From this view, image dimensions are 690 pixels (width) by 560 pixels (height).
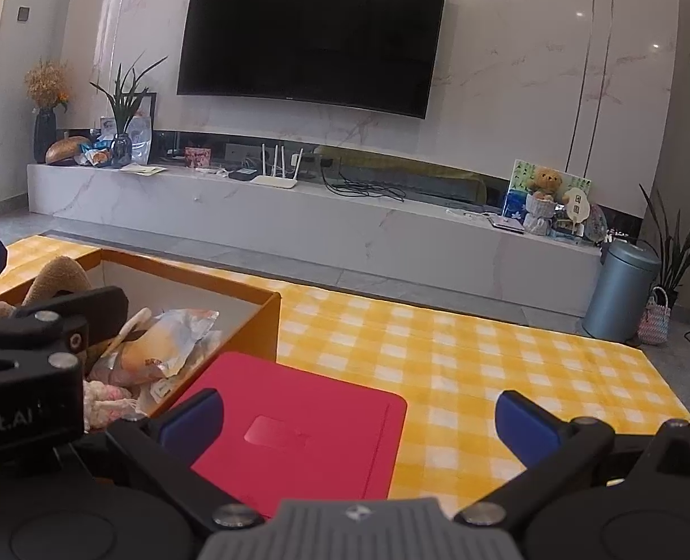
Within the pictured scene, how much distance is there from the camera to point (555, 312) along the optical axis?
166.1 centimetres

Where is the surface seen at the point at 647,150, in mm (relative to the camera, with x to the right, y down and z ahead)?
(1410, -623, 1550)

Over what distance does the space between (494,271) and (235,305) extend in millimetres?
1485

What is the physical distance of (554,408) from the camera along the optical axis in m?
0.412

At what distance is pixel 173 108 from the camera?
6.219 ft

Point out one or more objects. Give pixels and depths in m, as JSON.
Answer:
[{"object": "orange box", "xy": [266, 319], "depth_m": 0.311}, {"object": "red lid", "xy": [299, 431], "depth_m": 0.200}]

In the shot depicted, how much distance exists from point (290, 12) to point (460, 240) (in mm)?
1220

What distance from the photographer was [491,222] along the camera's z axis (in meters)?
1.696

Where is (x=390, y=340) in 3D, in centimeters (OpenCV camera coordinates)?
(5.5, 7.4, 51.6)

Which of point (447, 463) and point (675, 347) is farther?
point (675, 347)

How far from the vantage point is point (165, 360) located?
0.275 m

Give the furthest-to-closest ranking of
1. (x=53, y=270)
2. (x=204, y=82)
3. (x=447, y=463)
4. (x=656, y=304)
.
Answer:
(x=204, y=82) > (x=656, y=304) > (x=447, y=463) > (x=53, y=270)

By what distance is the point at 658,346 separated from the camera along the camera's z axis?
147.2 cm

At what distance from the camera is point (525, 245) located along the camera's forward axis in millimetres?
1599

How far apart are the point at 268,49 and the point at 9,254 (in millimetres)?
1448

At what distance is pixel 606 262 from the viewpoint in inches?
57.60

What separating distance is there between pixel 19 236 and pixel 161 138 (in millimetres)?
914

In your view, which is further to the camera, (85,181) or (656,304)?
(85,181)
